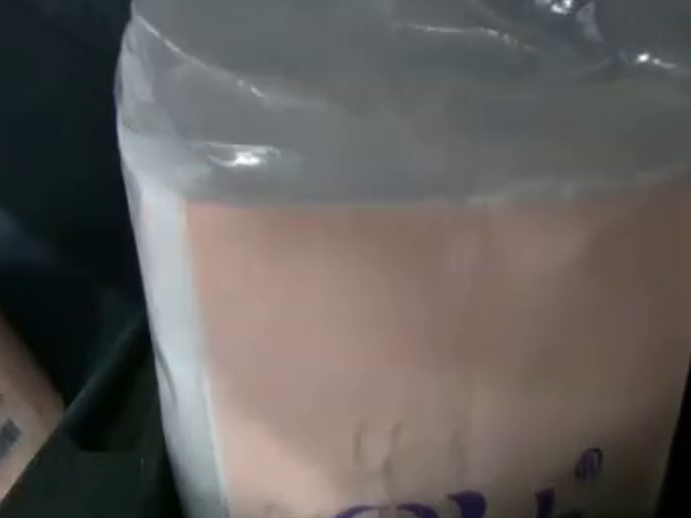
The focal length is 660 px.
Given the toilet paper pack at pixel (448,322) and point (33,37), the farther one from the lens is point (33,37).
In the depth comparison of point (109,173) and point (77,308), the closer one is point (77,308).
Point (1,352) appears at a camera distance of 27.1 cm.
From point (109,173) to the toilet paper pack at pixel (448,322) it is 43.7 cm.
Relative to the camera, point (47,75) sits at a depth of 54.4 cm.
